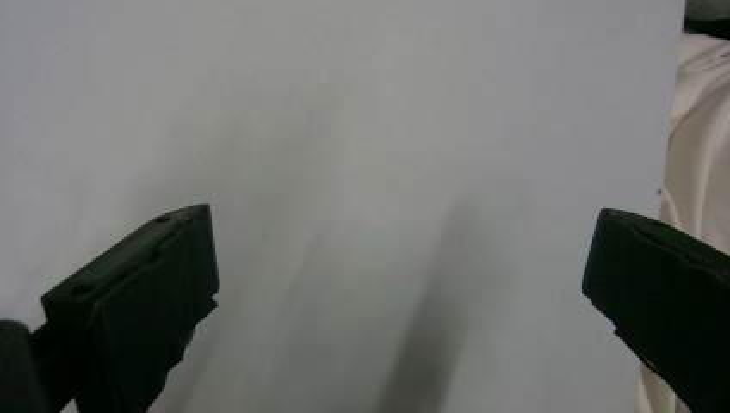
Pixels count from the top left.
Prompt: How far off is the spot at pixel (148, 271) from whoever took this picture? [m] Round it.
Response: 0.07 metres

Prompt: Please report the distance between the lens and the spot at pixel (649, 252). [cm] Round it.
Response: 7 centimetres

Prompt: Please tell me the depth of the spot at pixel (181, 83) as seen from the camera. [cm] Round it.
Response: 15 centimetres

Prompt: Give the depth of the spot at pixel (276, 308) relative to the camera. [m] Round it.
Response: 0.13 metres

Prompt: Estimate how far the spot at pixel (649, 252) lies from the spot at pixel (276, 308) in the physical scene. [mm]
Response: 108 millimetres

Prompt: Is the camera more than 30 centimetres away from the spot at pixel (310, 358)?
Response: no

